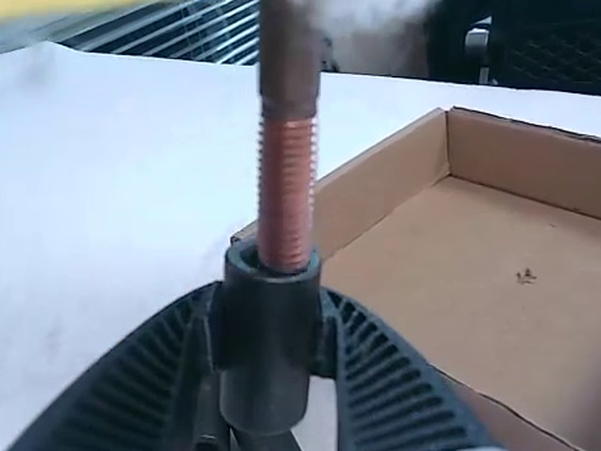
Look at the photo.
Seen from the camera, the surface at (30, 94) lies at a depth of 54 cm.
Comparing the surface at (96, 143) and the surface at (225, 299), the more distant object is the surface at (96, 143).
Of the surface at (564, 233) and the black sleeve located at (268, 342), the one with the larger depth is the surface at (564, 233).
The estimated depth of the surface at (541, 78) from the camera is 74 cm.
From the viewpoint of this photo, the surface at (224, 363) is 12 cm away.
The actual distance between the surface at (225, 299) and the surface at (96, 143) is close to 35 cm.
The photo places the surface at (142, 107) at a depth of 48 cm.
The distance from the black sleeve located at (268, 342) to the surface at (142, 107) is 41 cm.
